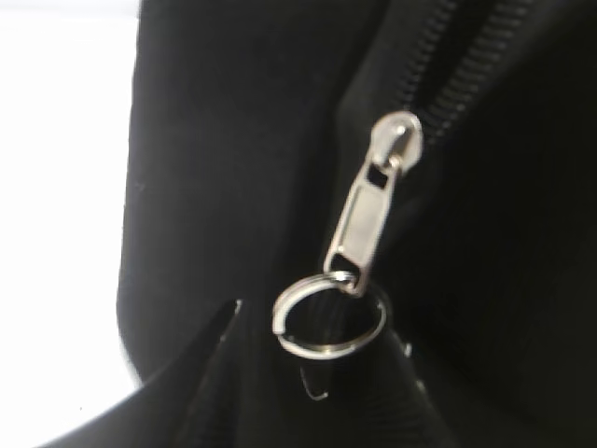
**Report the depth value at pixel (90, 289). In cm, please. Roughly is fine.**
~19 cm

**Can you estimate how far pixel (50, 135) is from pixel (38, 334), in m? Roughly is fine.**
~0.12 m

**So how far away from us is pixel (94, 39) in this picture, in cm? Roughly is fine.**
~33 cm

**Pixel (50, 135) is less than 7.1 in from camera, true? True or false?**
false

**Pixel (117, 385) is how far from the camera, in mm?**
~165 mm

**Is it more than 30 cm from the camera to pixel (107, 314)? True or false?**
false

